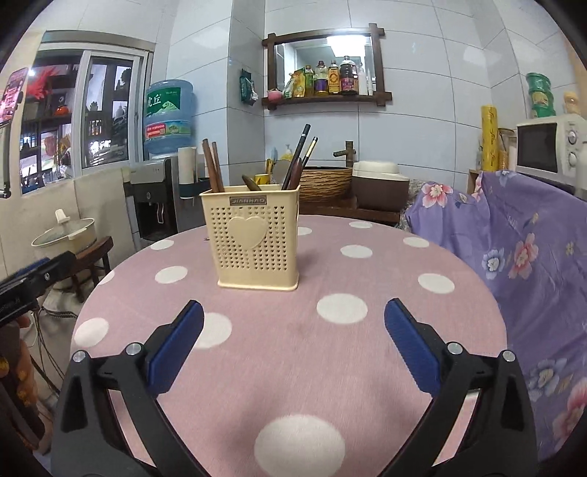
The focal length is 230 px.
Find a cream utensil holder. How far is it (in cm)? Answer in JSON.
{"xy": [251, 227], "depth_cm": 31.3}
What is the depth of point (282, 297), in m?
0.332
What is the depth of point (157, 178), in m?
0.864
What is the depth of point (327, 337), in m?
0.248
